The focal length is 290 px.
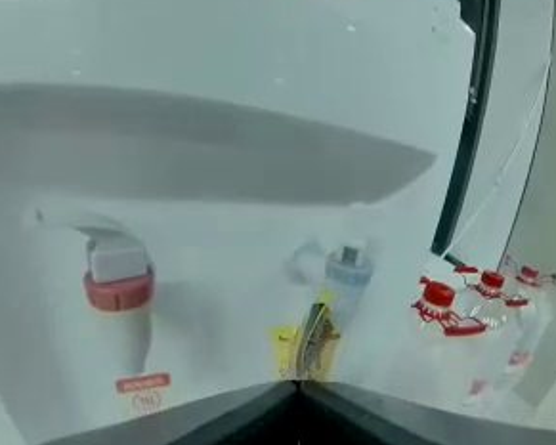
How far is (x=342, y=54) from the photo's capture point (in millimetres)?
136

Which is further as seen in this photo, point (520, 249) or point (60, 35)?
point (520, 249)

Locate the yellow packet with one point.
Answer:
(308, 339)

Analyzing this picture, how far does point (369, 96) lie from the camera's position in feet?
0.494

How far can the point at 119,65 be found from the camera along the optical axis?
4.06 inches

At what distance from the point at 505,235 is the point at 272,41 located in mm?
1322

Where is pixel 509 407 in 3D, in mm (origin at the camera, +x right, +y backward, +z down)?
(818, -722, 649)

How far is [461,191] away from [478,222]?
0.598ft

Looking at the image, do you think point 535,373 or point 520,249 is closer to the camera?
point 535,373

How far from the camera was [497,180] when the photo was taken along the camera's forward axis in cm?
105.8

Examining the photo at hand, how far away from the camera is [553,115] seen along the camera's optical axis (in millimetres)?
851

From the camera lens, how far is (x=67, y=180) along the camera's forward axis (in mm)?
135

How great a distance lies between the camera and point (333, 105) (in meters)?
0.146

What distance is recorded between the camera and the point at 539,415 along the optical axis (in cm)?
67.8

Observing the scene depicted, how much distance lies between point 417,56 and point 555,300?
1.124 m

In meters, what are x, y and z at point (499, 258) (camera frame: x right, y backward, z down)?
(0.947, -1.031, 0.142)

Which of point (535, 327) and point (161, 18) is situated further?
point (535, 327)

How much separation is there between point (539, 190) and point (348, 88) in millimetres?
1243
